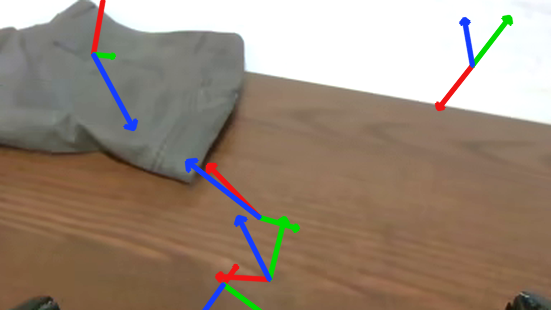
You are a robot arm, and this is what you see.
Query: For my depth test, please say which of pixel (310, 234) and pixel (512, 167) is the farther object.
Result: pixel (512, 167)
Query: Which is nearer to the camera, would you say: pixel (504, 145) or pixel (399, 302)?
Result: pixel (399, 302)
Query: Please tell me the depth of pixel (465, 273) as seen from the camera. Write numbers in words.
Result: thirty-five centimetres
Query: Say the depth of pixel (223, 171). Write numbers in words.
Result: forty-two centimetres
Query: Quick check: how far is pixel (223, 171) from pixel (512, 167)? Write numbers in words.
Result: thirty-one centimetres
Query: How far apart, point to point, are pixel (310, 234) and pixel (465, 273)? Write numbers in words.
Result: twelve centimetres
